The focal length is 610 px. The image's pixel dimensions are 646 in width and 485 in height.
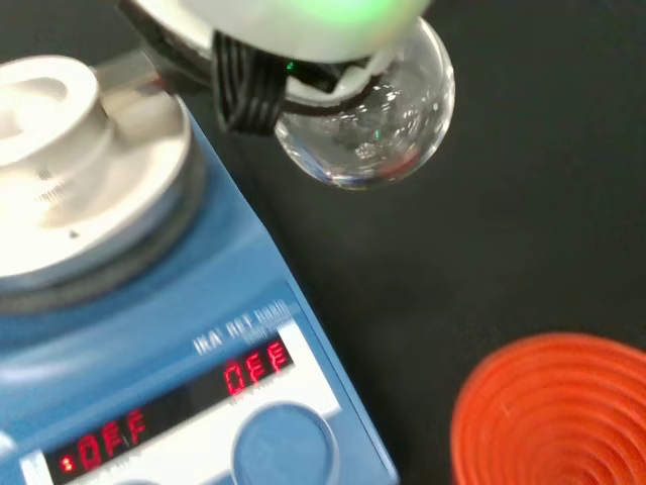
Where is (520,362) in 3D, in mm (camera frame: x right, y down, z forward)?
(86, 53, 274)

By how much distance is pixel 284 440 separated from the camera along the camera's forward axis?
0.24 metres

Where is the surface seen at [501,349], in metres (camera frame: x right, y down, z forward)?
(0.087, 0.052, 0.306)

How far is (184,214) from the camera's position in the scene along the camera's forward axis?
0.953 feet

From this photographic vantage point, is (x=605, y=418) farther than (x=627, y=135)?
No

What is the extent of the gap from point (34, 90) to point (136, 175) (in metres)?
0.06

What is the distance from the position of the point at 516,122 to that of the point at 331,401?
0.846 ft

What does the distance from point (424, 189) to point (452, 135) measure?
2.20 inches

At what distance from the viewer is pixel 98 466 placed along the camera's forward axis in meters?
0.24

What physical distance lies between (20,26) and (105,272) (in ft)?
1.38

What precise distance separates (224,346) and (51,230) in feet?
0.29

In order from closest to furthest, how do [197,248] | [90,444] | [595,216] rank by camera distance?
[90,444], [197,248], [595,216]

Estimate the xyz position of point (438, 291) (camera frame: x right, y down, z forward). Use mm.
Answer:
(61, 26, 333)

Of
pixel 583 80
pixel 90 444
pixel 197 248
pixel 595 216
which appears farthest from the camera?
pixel 583 80

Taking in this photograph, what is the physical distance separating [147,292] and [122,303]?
12mm

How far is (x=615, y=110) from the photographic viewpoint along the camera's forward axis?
1.375 feet

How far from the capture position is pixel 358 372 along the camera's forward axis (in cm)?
30.5

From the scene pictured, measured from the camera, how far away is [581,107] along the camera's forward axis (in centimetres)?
42.5

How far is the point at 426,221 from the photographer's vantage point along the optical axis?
367 mm

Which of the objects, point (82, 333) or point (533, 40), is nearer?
point (82, 333)

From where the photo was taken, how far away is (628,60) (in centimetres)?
45.6

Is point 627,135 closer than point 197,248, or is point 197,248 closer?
point 197,248

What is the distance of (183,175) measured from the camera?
287 mm
